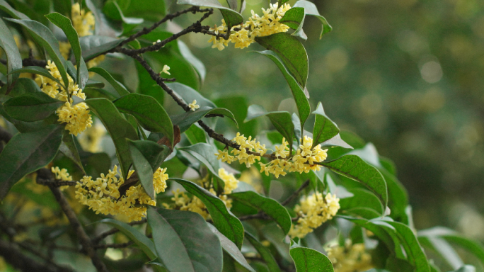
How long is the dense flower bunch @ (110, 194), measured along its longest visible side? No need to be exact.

6 centimeters.

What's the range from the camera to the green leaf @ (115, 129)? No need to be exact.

32 centimeters.

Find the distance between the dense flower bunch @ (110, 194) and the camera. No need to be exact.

34 centimeters.

